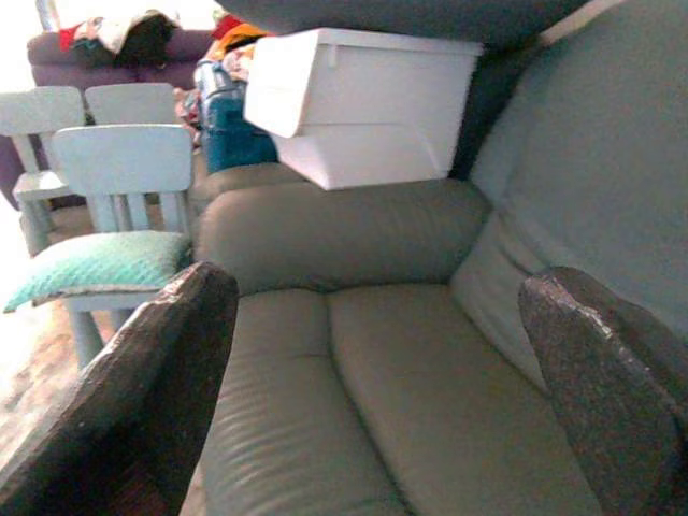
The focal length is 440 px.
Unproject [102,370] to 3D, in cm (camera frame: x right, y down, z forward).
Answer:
(-3.4, 1.6, 6.1)

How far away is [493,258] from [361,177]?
0.292 m

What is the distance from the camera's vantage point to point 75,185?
44.56 inches

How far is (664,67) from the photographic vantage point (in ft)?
1.722

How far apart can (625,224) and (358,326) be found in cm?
39.6

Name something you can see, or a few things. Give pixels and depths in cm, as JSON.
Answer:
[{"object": "teal pillow", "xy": [97, 267], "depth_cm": 100.2}]

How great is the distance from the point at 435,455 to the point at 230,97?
2.945ft

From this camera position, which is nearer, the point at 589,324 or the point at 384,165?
the point at 589,324

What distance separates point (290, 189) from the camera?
2.712 ft

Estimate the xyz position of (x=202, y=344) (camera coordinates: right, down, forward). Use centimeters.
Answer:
(-2.5, 1.6, 7.7)

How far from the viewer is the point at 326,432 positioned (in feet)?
1.711

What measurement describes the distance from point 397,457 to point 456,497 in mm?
76

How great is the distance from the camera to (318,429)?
20.60 inches

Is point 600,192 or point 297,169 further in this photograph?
point 297,169

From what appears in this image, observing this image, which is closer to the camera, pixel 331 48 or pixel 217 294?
pixel 217 294

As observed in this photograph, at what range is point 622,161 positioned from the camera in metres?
0.553

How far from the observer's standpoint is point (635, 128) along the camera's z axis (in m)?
0.543

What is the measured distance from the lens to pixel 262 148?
3.531 feet
